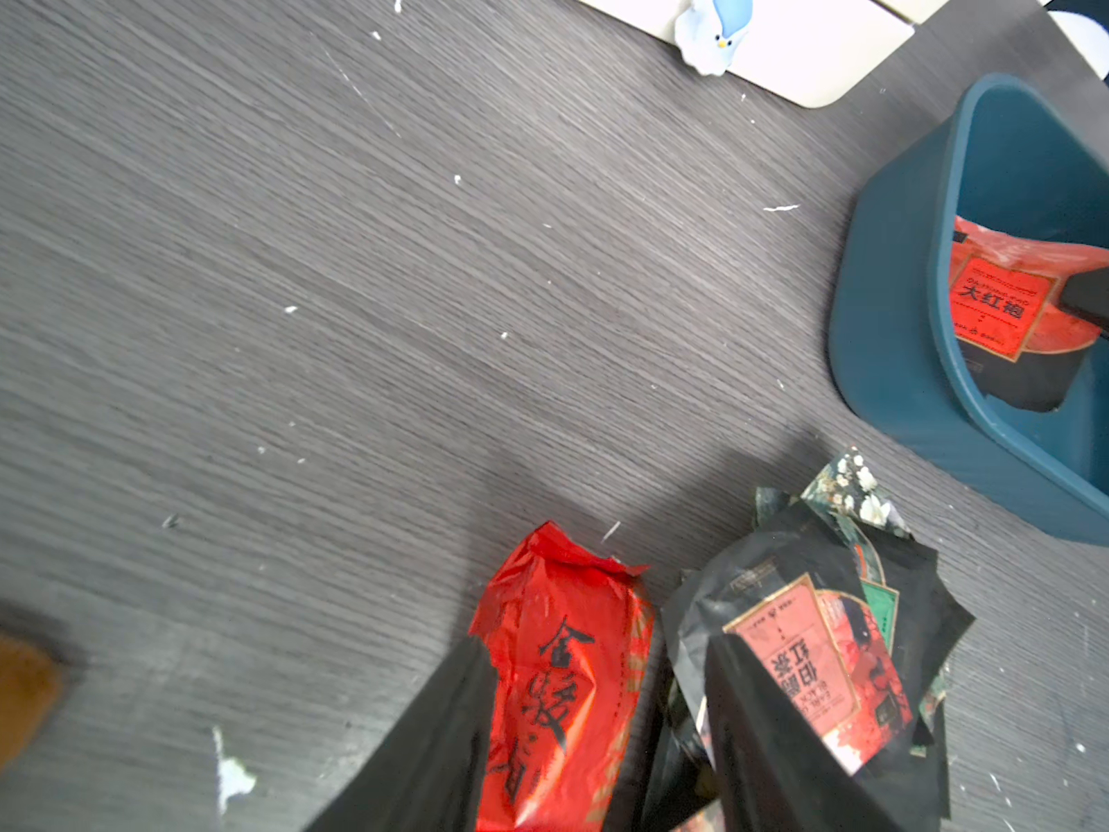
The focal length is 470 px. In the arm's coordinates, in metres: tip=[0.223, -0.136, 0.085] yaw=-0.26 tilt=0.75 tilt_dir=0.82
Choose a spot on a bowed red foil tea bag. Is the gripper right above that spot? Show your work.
Bowed red foil tea bag: pixel (563, 650)
Where the gripper would land: (530, 618)
Error right in the image ≈ 0.010 m
Error up in the image ≈ -0.009 m
Image right, in the arm's axes = (cos(yaw), sin(yaw)) = (cos(-0.26), sin(-0.26)) = (0.966, -0.257)
Image up, in the arm's axes = (-sin(yaw), cos(yaw)) = (0.257, 0.966)
Move = error right × image right + error up × image up = 0.010 × (0.966, -0.257) + (-0.009) × (0.257, 0.966) = (0.007, -0.011) m
Target = tip + move = (0.223, -0.136) + (0.007, -0.011) = (0.230, -0.147) m
Distance to move = √(0.007² + (-0.011)²) = 0.013 m
Lined up (within 0.02 m)? 0.013 < 0.02, so yes
